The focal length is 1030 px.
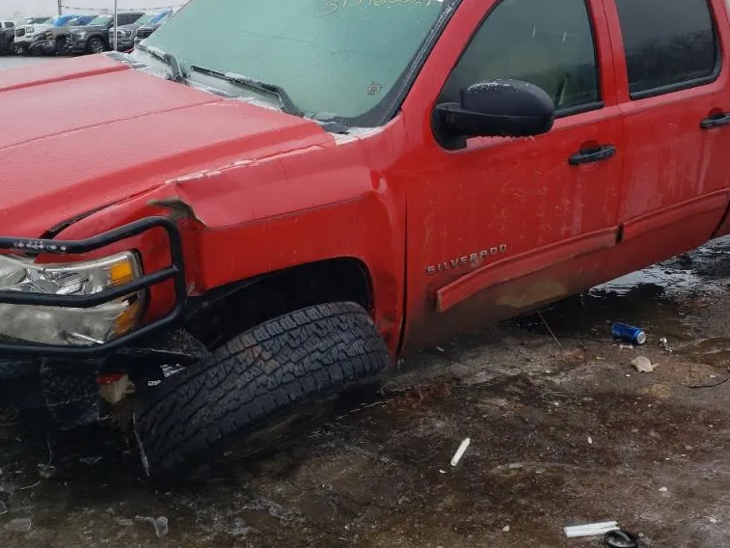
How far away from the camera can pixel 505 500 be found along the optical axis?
348cm

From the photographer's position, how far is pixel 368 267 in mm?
3400

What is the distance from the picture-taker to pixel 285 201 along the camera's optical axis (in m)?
3.08

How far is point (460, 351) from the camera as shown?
4.80 metres

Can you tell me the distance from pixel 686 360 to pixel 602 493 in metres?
1.44

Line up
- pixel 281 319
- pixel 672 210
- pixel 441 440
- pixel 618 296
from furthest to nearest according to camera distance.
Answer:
pixel 618 296
pixel 672 210
pixel 441 440
pixel 281 319

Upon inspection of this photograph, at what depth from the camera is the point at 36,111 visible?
3.62 meters

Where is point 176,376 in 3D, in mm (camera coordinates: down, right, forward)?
(302, -555, 3048)

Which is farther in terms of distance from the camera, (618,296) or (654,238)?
(618,296)

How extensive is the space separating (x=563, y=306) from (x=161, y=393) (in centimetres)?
296

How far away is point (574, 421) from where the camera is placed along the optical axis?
13.4 ft

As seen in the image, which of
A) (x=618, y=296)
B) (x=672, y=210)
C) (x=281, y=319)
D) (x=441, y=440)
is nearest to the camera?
(x=281, y=319)

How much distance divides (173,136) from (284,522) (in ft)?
4.21

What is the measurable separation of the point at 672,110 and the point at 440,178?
1421 mm

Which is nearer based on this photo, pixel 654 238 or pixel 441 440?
pixel 441 440

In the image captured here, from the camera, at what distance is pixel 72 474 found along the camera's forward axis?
3619mm

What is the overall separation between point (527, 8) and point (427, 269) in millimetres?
1126

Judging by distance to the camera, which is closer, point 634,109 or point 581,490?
point 581,490

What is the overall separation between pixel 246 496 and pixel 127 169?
1.20 meters

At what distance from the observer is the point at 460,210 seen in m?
3.66

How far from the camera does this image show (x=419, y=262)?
3573 millimetres

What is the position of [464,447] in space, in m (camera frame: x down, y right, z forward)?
(0.63, 0.36, 3.84)

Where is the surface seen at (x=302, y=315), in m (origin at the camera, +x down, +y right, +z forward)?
(0.13, -0.19, 3.18)
